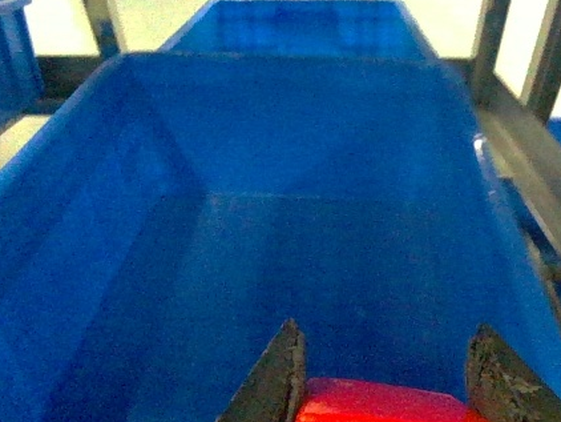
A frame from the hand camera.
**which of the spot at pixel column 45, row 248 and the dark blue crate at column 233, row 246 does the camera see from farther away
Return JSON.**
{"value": "dark blue crate at column 233, row 246"}

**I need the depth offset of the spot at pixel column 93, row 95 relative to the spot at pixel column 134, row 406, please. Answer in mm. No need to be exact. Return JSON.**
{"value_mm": 64}

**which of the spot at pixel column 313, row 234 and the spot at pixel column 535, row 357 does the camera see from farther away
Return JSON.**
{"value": "spot at pixel column 313, row 234"}

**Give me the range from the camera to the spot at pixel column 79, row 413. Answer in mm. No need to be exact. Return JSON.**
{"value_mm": 399}

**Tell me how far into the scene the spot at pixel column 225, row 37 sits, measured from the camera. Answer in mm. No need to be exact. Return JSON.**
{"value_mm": 897}

